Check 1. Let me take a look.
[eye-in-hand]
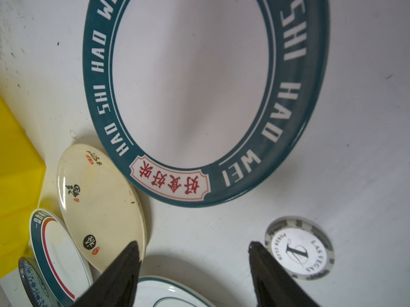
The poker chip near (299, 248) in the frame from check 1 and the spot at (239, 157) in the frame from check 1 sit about 2.8 in from each other.
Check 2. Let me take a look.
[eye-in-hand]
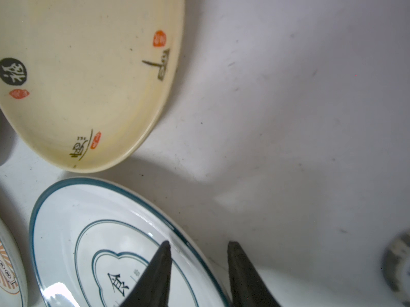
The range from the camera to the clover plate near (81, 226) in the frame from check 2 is 4.9 in.
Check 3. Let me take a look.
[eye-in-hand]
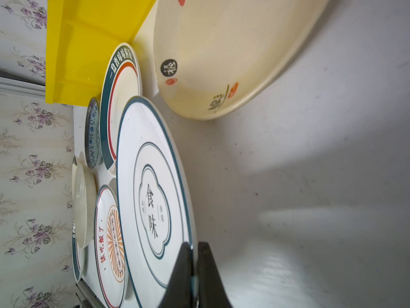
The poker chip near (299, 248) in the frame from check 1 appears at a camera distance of 4.8 in.
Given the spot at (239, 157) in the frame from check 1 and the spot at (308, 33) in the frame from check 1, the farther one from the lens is the spot at (239, 157) in the frame from check 1.
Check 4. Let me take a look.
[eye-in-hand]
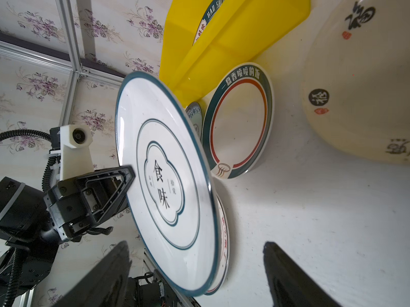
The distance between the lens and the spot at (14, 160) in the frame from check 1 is 8.8 in.
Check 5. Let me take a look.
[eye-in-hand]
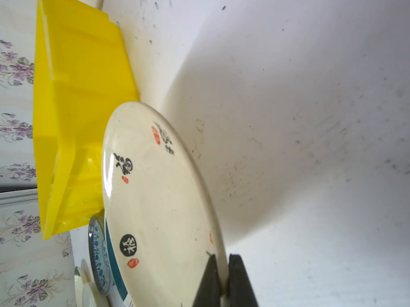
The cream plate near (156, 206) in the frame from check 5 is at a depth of 6.5 in.
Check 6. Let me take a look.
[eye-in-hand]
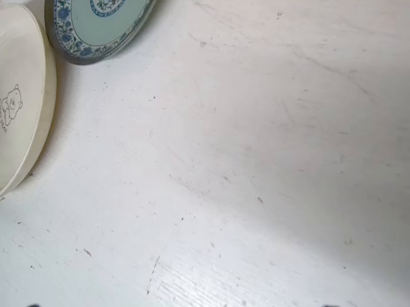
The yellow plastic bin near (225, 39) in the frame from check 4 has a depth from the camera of 9.3 in.
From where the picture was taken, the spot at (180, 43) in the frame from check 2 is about 2.6 in away.
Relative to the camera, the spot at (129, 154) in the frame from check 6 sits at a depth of 9.5 in.
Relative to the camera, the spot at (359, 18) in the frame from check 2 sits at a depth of 2.5 in.
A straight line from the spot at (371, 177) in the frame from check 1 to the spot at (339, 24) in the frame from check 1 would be 3.0 in long.
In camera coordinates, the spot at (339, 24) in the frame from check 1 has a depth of 3.6 in.
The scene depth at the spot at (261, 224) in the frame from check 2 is 3.5 in.
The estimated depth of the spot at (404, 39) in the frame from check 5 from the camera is 3.3 in.
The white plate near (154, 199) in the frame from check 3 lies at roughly 6.2 in from the camera.
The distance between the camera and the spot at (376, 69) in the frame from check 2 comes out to 2.5 in.
